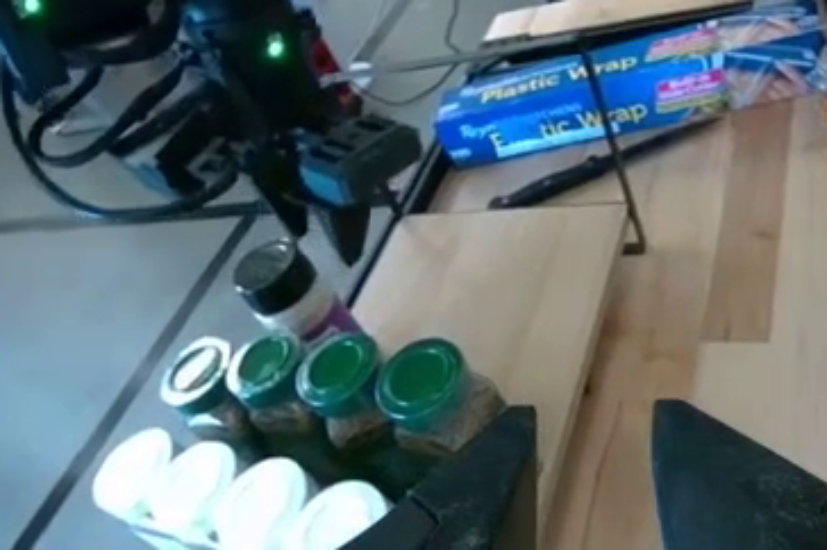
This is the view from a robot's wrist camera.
Suppose the image were accidentally flipped left-to-right. On which side of centre would the green-capped jar at (266, 360) then be, left or right?
right
If this image were rotated 180 degrees, which side of the gripper would the green-lidded spice jar at (441, 403) be on, left or right?
right
Moving from the green-lidded spice jar at (441, 403) to the green-capped jar at (266, 360), does the horizontal pixel coordinate increase?
no
